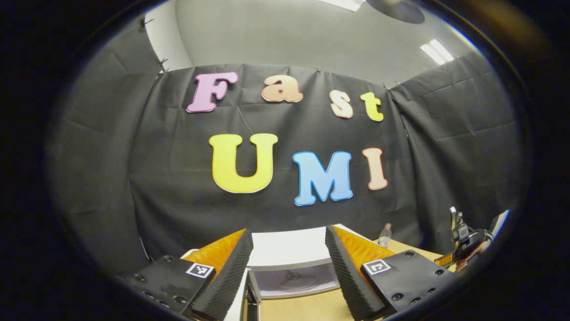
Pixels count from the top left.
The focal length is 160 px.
<question>How far is the spot at (321, 43) from me, looking through this camera in meters?</question>
<answer>~1.572 m</answer>
<question>Which is nearer to us in this shot, the spot at (403, 124) or the spot at (234, 142)?</question>
<answer>The spot at (234, 142)</answer>
<question>What's the length of the vector from the spot at (321, 43) to the spot at (348, 83) in meters?</question>
<answer>~1.268 m</answer>
